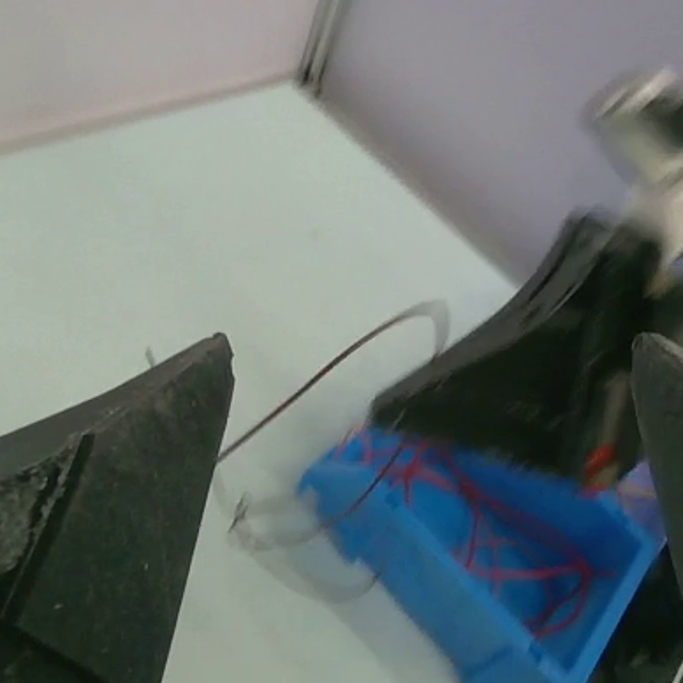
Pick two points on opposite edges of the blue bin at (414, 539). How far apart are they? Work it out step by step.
True size ≈ 23.4 cm
Edges: (329, 529), (621, 614)
Size in the image = √((621 − 329)² + (614 − 529)²) = 304 px
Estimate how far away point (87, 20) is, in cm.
68.8
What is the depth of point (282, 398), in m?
0.628
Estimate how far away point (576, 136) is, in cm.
82.8
